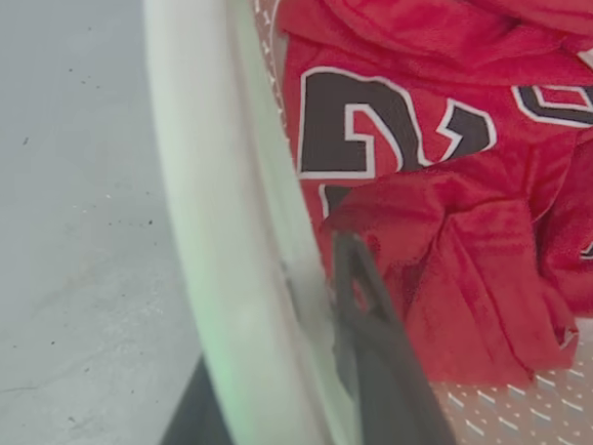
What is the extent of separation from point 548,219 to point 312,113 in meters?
0.12

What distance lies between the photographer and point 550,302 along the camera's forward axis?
0.704ft

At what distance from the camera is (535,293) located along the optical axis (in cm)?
21.1

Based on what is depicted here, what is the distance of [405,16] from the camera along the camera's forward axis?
196 millimetres

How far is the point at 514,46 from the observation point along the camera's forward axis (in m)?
0.20

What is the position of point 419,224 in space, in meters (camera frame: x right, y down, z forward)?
(0.055, 0.000, 0.224)

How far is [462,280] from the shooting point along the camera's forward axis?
21.9cm

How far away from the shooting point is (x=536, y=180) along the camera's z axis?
22.1cm

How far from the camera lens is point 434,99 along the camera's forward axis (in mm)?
211

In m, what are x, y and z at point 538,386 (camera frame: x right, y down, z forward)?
(0.102, 0.069, 0.208)

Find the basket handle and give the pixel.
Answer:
(202, 169)

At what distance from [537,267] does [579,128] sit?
64 millimetres

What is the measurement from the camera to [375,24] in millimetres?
198
